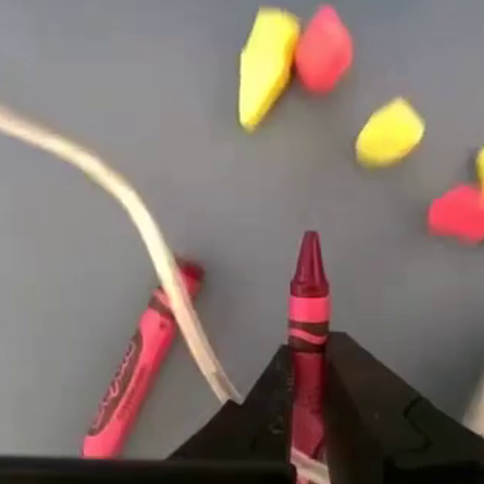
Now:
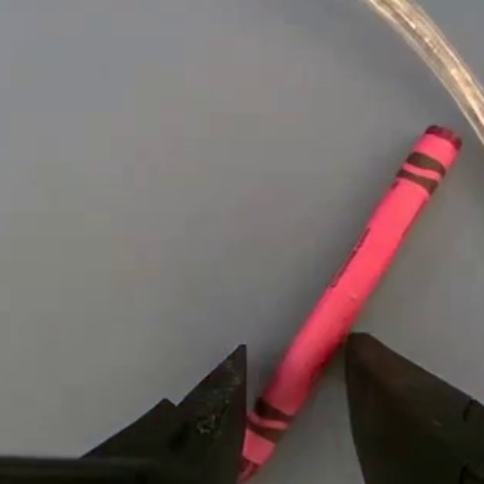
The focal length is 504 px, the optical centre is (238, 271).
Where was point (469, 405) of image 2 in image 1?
on the gripper
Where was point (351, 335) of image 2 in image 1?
on the gripper
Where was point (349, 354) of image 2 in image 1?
on the gripper
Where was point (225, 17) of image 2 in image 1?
out of view
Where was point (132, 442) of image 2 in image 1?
on the gripper
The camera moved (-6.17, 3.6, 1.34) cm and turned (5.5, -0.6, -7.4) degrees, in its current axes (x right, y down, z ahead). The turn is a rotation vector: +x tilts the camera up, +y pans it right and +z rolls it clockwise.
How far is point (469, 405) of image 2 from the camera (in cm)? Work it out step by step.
Match in image 1: it moves with the camera, so can't triangulate
Depth by eye ≈ 7.2 cm
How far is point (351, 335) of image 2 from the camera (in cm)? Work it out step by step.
Match in image 1: it moves with the camera, so can't triangulate
Depth by eye ≈ 10.6 cm
